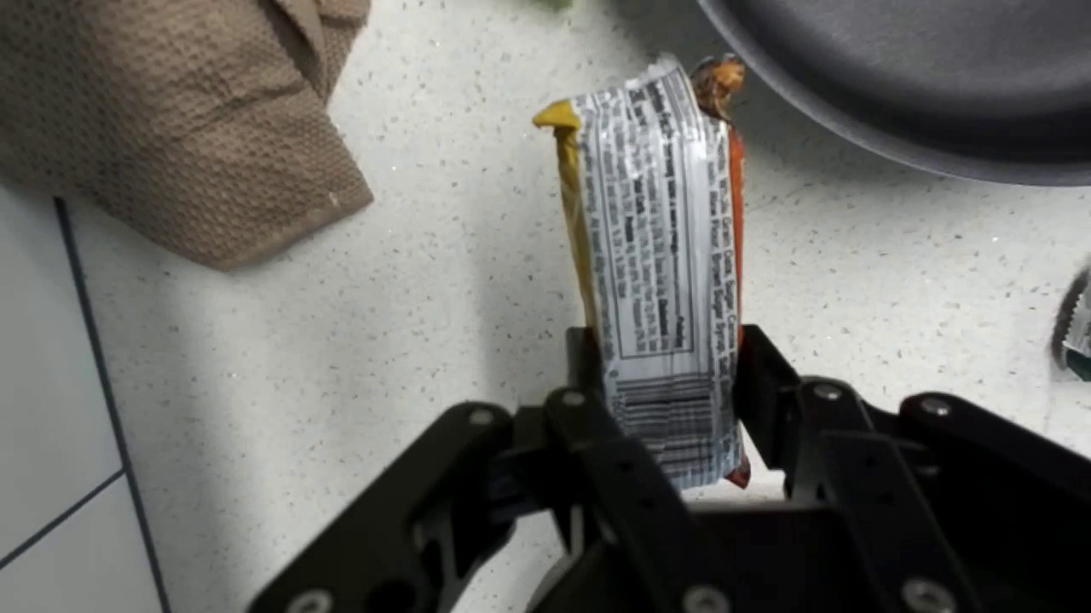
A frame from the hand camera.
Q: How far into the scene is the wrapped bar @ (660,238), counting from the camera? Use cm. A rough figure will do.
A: Approximately 14 centimetres.
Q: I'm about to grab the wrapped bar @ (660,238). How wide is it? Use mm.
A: That'd be about 39 millimetres.
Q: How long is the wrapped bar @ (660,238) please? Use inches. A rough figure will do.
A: Estimated 4 inches.
